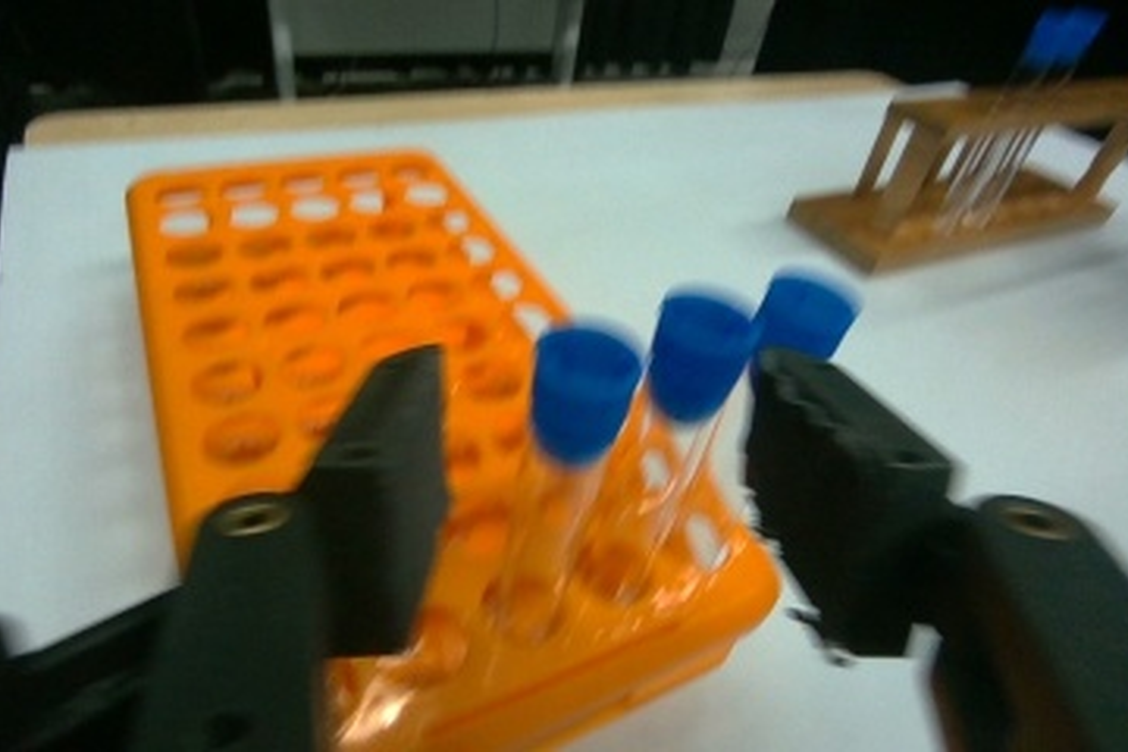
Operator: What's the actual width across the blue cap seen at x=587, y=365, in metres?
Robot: 0.014 metres.
